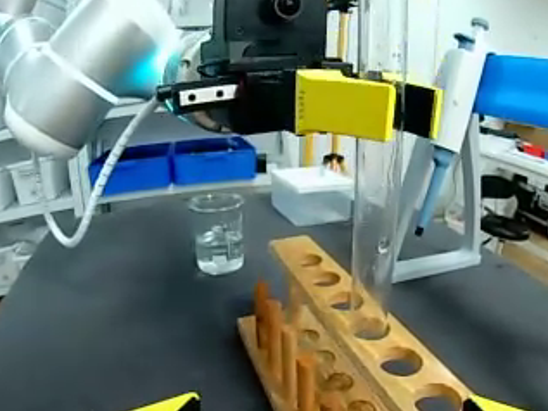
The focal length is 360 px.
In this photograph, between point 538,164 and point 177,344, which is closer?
point 177,344

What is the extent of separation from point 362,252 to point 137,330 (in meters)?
0.251

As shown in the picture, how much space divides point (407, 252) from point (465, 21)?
3.035m

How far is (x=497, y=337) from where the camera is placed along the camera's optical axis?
284mm

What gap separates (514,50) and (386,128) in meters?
3.764

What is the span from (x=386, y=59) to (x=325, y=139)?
2.391 m

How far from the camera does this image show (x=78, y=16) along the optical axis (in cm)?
23.2

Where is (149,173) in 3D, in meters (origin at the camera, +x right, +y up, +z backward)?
(-0.606, 0.171, -1.709)

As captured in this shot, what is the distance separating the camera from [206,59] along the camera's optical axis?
226 millimetres

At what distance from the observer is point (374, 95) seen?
122 mm

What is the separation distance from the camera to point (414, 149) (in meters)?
0.369

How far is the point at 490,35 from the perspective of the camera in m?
2.650

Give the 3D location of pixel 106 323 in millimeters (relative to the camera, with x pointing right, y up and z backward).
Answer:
(-176, -111, -333)

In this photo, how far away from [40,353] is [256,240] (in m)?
0.330

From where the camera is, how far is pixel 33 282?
419mm

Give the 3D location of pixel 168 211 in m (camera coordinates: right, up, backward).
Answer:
(-0.200, -0.006, -0.674)

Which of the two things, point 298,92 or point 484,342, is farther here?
point 484,342

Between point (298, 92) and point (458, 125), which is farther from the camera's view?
point (458, 125)

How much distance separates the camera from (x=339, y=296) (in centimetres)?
22.0

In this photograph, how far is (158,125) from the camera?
2222 mm

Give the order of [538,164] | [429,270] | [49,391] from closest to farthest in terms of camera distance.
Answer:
[49,391] < [429,270] < [538,164]

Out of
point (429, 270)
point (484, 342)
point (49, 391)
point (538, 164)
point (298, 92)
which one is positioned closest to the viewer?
point (298, 92)

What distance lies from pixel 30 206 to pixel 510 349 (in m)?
2.027
